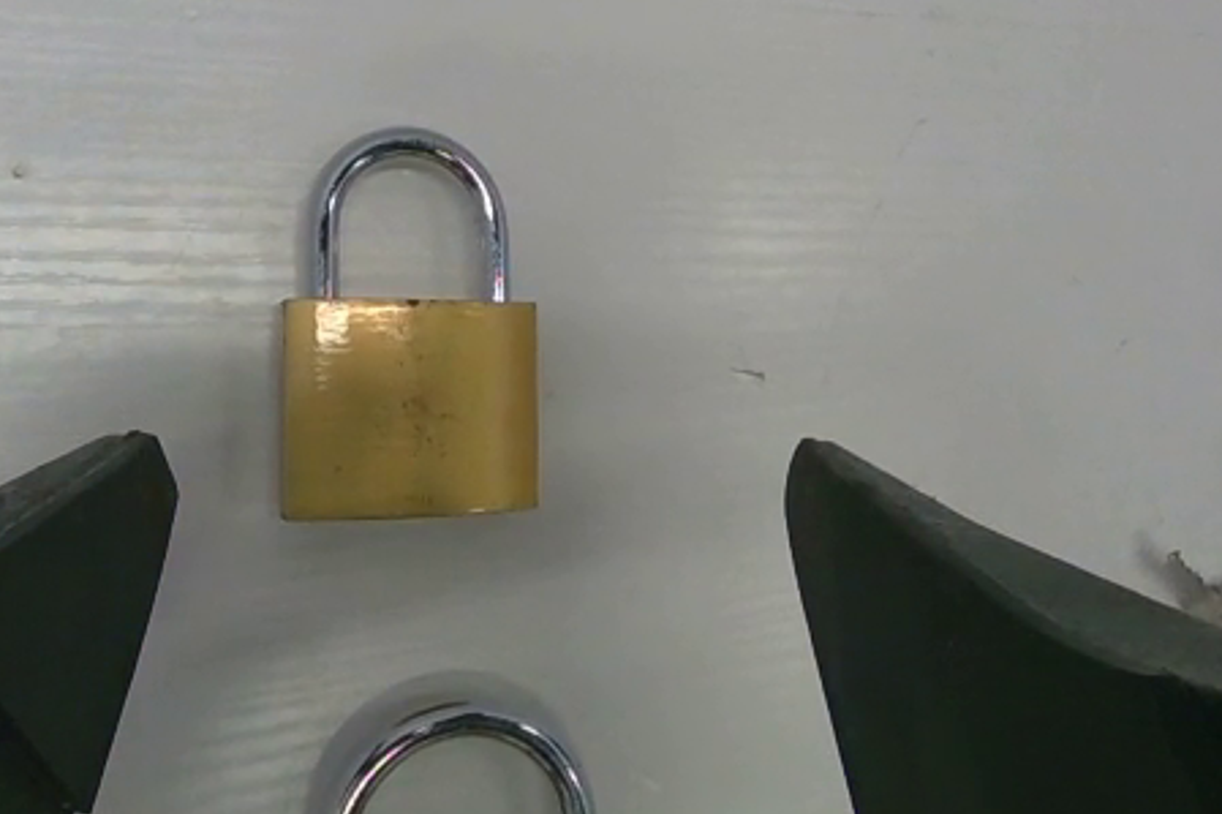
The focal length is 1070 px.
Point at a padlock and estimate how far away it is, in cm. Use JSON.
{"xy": [406, 390], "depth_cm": 19.3}
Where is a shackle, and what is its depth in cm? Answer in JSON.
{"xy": [425, 711], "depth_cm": 20.4}
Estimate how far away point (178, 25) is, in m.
0.196
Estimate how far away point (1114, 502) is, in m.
0.265
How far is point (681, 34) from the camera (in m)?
0.229
